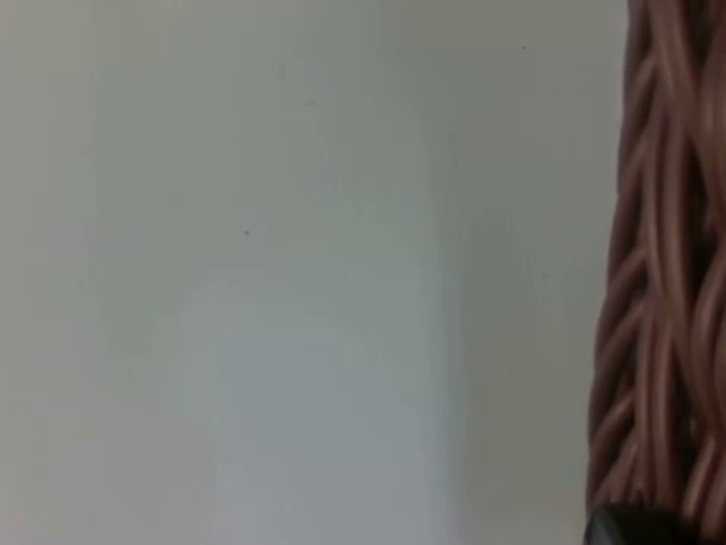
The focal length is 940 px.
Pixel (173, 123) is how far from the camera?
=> approximately 0.230 m
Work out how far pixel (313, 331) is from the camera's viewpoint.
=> approximately 0.253 m
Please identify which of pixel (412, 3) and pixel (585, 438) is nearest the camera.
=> pixel (412, 3)
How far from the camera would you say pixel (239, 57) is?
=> approximately 0.236 m
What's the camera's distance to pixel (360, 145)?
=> approximately 0.253 m
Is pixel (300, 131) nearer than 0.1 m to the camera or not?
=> no
